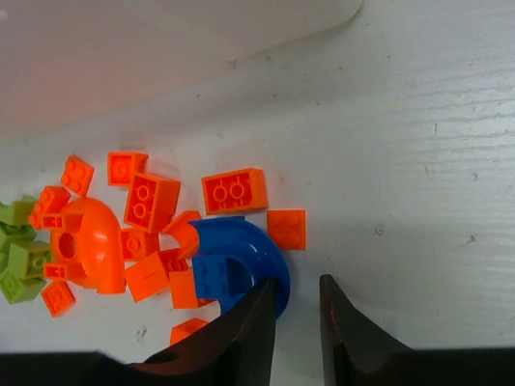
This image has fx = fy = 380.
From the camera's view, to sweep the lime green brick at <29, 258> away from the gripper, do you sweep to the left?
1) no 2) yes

2)

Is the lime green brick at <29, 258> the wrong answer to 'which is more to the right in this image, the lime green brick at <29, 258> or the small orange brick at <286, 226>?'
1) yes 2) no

1)

